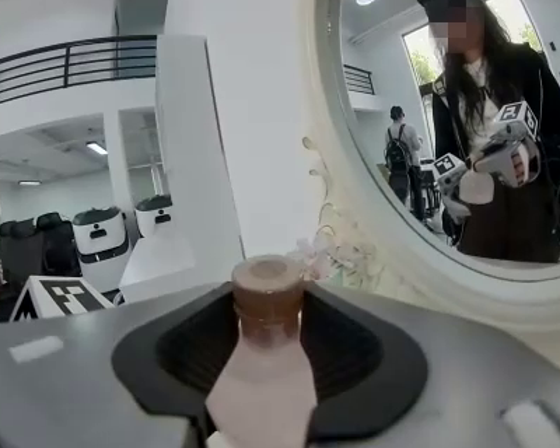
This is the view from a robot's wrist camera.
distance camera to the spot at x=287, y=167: 49.0 centimeters
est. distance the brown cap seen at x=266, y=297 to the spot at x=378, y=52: 33.6 centimeters
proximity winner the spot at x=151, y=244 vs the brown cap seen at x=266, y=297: The brown cap seen at x=266, y=297
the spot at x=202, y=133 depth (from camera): 87.8 centimeters
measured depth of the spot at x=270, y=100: 46.1 centimeters
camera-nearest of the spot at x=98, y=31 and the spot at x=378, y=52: The spot at x=378, y=52
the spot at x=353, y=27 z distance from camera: 22.8 centimeters
